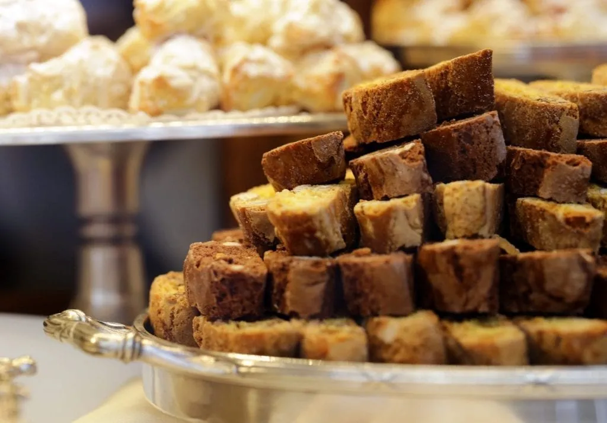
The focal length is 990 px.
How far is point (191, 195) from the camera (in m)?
0.69
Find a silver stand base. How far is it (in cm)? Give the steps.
Location: (109, 230)
Edges: (106, 144), (111, 321)
Apparent size = √((111 − 106)² + (321 − 144)²) = 177 px
Actual size ≈ 9.7 cm
Depth = focal length × actual size ÷ apparent size = 990 × 9.7 ÷ 177 = 54.3 cm
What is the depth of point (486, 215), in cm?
37.3
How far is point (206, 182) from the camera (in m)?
0.69
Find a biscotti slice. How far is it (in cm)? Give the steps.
Location: (249, 336)
Edges: (194, 333), (300, 339)
Apparent size = √((300 − 194)² + (339 − 333)²) = 106 px
Actual size ≈ 3.8 cm
Depth = focal length × actual size ÷ apparent size = 990 × 3.8 ÷ 106 = 35.5 cm
